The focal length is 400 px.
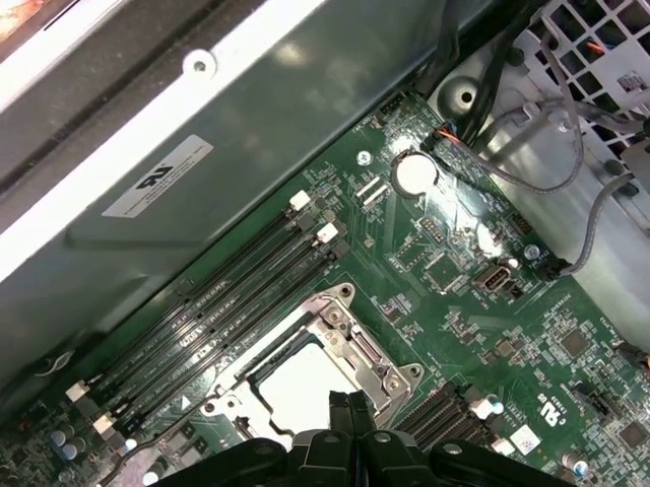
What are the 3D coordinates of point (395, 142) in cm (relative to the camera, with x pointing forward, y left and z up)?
(21.0, -3.7, 5.5)

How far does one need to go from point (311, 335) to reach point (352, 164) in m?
0.091

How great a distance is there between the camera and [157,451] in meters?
0.210

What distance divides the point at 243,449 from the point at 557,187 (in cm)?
20.5

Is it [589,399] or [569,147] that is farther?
[569,147]

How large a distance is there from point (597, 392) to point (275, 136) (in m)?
0.211

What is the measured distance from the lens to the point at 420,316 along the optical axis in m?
0.210

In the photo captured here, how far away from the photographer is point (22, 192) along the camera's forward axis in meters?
0.060

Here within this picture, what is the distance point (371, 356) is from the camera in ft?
0.669

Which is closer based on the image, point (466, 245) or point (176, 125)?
point (176, 125)

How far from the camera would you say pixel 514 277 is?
0.689 feet

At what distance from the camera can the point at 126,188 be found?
0.093 meters

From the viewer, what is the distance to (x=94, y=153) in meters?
0.061

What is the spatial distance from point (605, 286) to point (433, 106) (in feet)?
0.463

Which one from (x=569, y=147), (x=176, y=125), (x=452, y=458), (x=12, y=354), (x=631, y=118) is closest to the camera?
(x=176, y=125)

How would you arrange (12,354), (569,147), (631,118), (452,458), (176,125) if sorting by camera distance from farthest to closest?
(569,147), (631,118), (12,354), (452,458), (176,125)

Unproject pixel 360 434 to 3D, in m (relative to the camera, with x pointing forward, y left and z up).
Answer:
(0.111, -0.010, -0.052)

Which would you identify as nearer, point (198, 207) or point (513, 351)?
point (198, 207)

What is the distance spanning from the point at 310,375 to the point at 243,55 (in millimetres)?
169

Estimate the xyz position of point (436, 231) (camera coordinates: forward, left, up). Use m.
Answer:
(0.210, -0.058, 0.009)

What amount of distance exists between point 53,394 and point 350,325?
162 millimetres

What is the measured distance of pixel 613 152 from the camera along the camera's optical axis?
0.704 feet

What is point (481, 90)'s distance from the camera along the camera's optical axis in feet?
0.722
